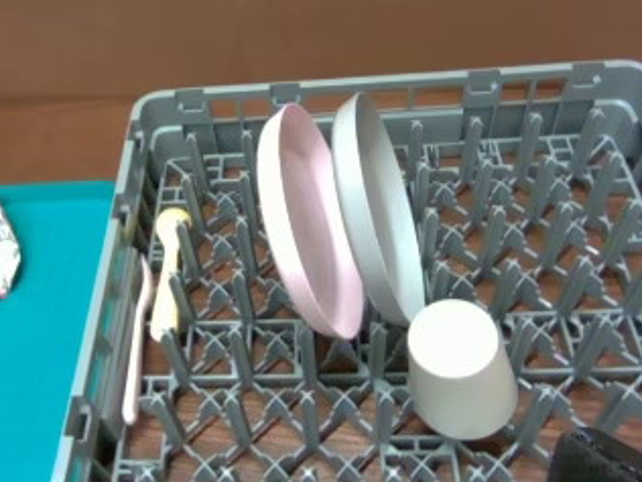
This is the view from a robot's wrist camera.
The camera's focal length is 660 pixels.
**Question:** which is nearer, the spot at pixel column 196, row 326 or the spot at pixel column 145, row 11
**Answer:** the spot at pixel column 196, row 326

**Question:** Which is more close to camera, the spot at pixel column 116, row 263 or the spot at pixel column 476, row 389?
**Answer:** the spot at pixel column 476, row 389

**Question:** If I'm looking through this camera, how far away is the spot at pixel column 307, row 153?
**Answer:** 51.7 cm

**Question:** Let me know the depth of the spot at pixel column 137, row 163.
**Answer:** 60.4 cm

